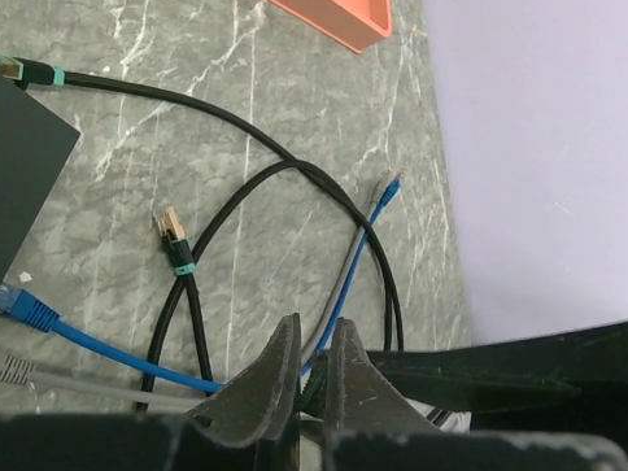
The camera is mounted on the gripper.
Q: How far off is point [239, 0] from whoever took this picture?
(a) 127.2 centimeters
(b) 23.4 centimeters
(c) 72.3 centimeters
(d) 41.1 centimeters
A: (d) 41.1 centimeters
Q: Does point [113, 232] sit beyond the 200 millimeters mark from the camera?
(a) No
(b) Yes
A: (b) Yes
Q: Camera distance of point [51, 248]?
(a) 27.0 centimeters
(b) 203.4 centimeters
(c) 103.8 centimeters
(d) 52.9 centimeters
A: (a) 27.0 centimeters
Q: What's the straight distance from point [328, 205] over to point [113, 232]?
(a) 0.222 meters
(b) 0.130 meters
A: (a) 0.222 meters
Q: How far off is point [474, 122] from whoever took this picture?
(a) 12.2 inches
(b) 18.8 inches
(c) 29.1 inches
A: (c) 29.1 inches
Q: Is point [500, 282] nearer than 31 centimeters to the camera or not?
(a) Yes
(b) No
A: (b) No
